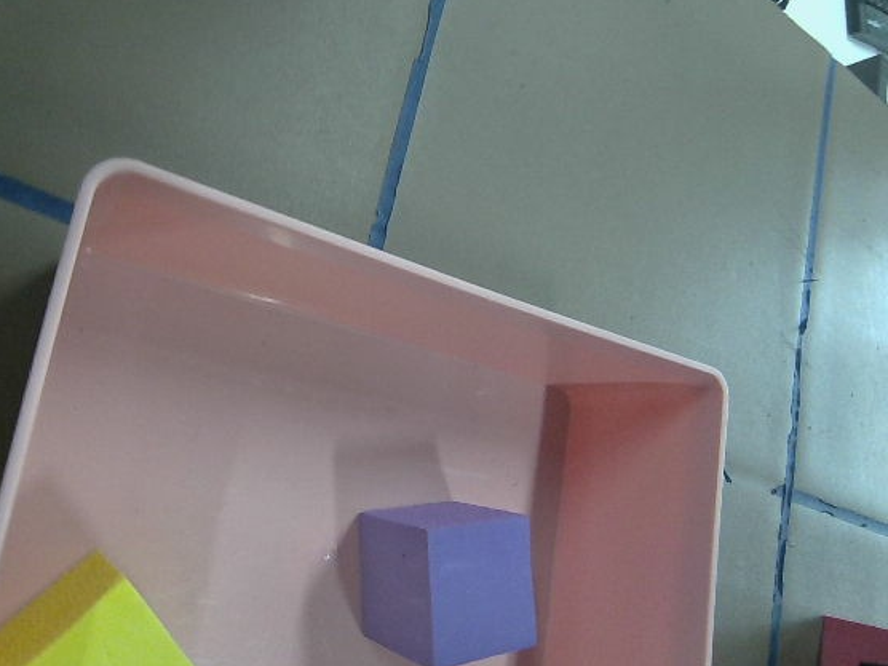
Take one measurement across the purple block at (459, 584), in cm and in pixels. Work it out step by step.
True size ≈ 8.7 cm
Endpoints: (356, 591), (531, 580)
Apparent size = √((531 − 356)² + (591 − 580)²) = 175 px
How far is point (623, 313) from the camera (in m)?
0.498
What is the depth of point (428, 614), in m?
0.324
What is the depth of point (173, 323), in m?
0.340
